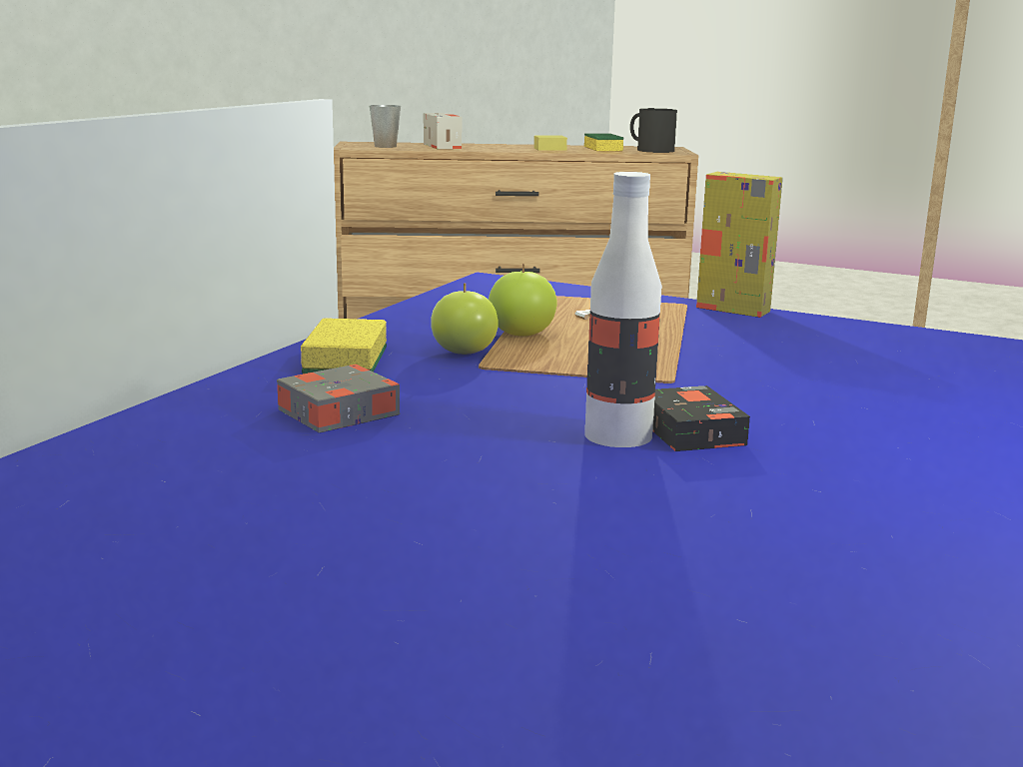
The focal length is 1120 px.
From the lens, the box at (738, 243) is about 1.41 m away.
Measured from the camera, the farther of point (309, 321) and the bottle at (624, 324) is point (309, 321).
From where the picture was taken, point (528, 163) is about 2.67 m away.
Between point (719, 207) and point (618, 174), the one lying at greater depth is point (719, 207).
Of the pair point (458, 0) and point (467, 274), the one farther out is point (458, 0).
